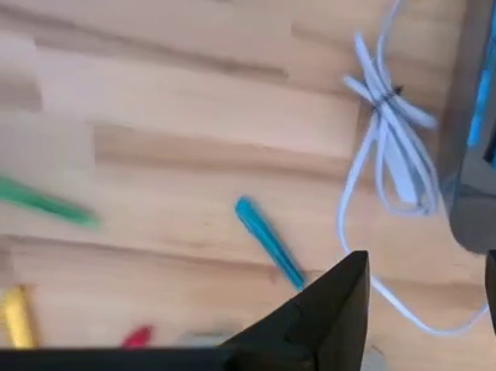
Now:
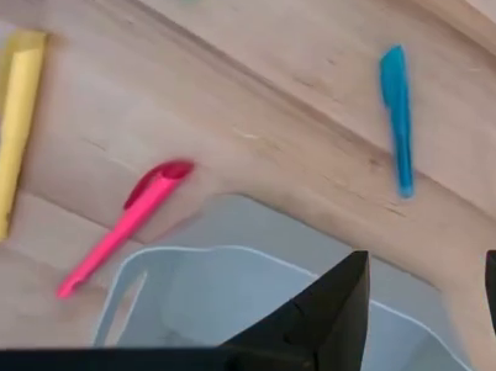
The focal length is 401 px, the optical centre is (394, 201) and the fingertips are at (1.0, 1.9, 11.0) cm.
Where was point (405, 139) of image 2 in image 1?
[280, 253]
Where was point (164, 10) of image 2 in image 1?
[86, 240]
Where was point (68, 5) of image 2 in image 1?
[27, 264]
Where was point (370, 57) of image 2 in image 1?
[230, 210]
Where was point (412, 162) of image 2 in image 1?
[295, 266]
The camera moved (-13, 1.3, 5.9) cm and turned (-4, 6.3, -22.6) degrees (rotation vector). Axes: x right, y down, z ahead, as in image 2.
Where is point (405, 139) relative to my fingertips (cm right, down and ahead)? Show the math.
Match in image 1: (280, 253)
Lens distortion: small
Without the rotation = (280, 253) rotated by (4, -6.3, 22.6) degrees = (226, 169)
Shift in x = 226 − 405 = -179 px
Pixels from centre = 226 − 394 = -168 px
Depth = (focal length × move right − pixels from centre × move ahead) / shift = (401 × (-13) − (-168) × 5.9) / (-179) = (-5213 − (-991.2)) / (-179) = -4221.8 / (-179) = 23.6 cm
Right of the camera = (x − centre x) × depth / focal length = (405 − 394) × 23.6 / 401 = 0.6 cm
Down from the camera = (y − centre y) × depth / focal length = (139 − 201) × 23.6 / 401 = -3.6 cm
From the fingertips = (right, down, depth) − fingertips = (0.6, -3.6, 23.6) − (1.0, 1.9, 11.0) = (-0.4, -5.5, 12.6) cm
Is that point where the fingertips would close? no
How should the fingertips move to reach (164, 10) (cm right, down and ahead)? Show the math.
Match in image 1: (86, 240)
Lens distortion: small
Without the rotation = (86, 240) rotated by (4, -6.3, 22.6) degrees = (23, 72)
Shift in x = 23 − 164 = -141 px
Pixels from centre = 23 − 394 = -371 px
Depth = (focal length × move right − pixels from centre × move ahead) / shift = (401 × (-13) − (-371) × 5.9) / (-141) = (-5213 − (-2188.9)) / (-141) = -3024.1 / (-141) = 21.4 cm
Right of the camera ≈ -12.4 cm
Down from the camera ≈ -10.4 cm
From the fingertips = (right, down, depth) − fingertips = (-12.4, -10.4, 21.4) − (1.0, 1.9, 11.0) = (-13.4, -12.3, 10.4) cm
Is that point where the fingertips would close? no
